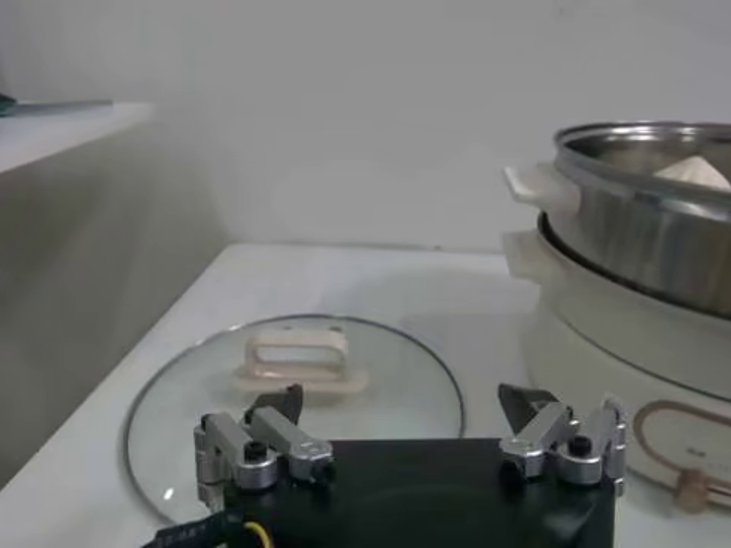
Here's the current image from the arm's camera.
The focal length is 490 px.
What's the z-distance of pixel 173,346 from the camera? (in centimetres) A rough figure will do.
That's 51 centimetres.
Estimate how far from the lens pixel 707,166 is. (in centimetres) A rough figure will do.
Estimated at 41 centimetres.
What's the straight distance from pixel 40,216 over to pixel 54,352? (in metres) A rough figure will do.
About 0.27 metres.
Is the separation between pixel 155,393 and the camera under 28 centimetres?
nope
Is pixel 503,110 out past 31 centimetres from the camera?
yep
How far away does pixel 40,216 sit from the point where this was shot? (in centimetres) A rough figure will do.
Roughly 79 centimetres.
